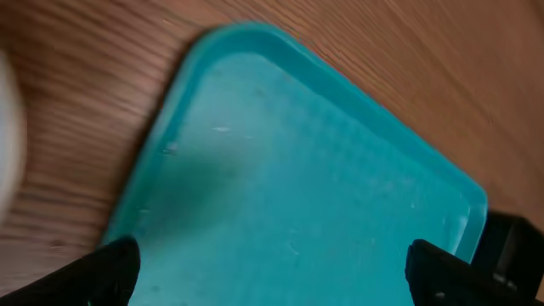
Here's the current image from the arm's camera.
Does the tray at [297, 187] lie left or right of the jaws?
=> Right.
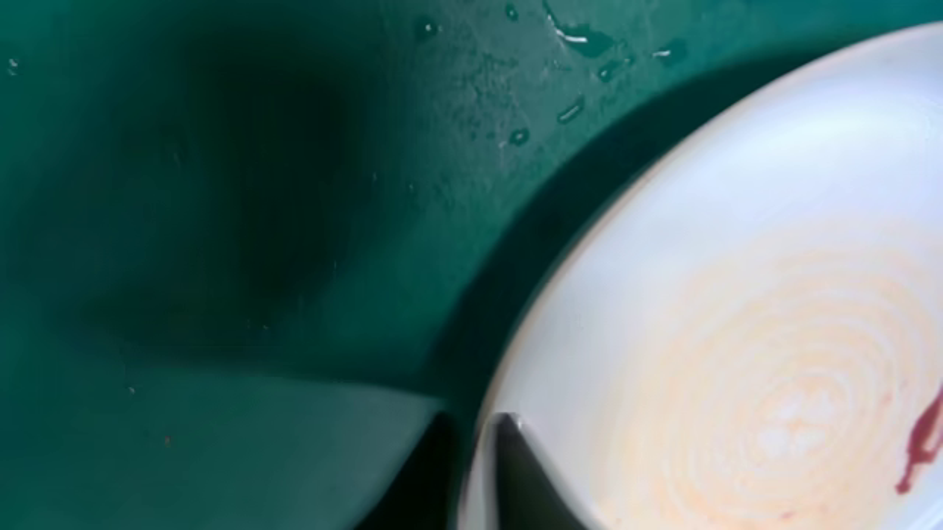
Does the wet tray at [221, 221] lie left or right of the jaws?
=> Left.
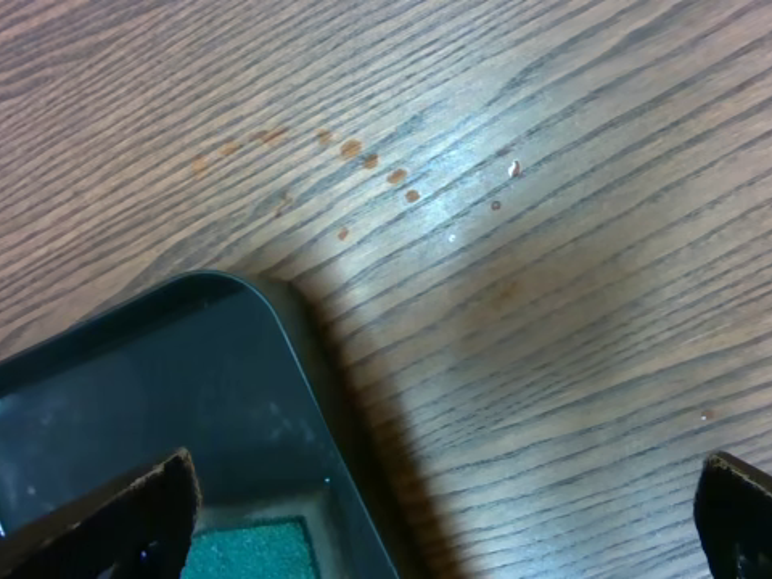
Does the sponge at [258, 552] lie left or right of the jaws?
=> Left.
